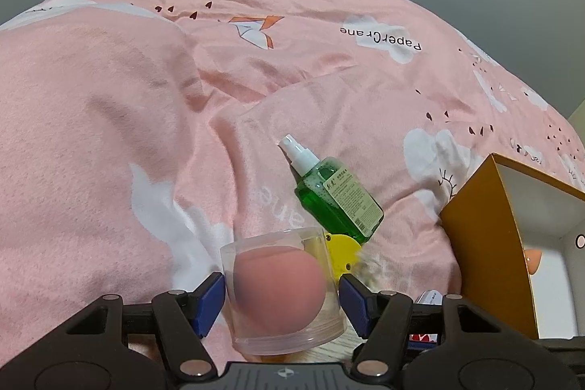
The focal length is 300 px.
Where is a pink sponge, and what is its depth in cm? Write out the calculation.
Location: (280, 284)
Edges: (235, 295), (326, 285)
Apparent span = √((326 − 235)² + (295 − 285)²) = 92 px
Real span ≈ 4.1 cm
Distance from the camera = focal length × real span ÷ apparent span = 300 × 4.1 ÷ 92 = 13.4 cm
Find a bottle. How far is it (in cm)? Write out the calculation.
Location: (329, 191)
Edges: (280, 141), (371, 235)
Apparent span = √((371 − 280)² + (235 − 141)²) = 131 px
Real span ≈ 11.8 cm
Distance from the camera = focal length × real span ÷ apparent span = 300 × 11.8 ÷ 131 = 27.0 cm
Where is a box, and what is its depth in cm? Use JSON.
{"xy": [510, 207], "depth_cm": 22.6}
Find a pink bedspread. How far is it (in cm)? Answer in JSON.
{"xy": [125, 116], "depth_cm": 14.9}
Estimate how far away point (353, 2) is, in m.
0.539
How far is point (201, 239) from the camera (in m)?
0.207
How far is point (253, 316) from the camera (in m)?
0.127
